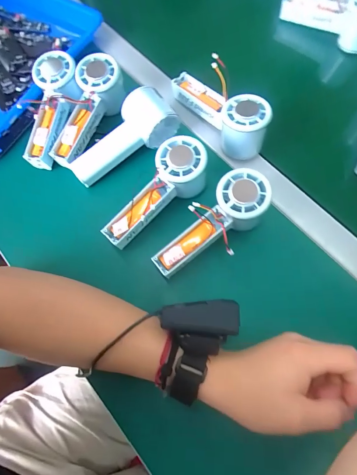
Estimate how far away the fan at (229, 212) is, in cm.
34.3
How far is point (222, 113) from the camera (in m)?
0.36
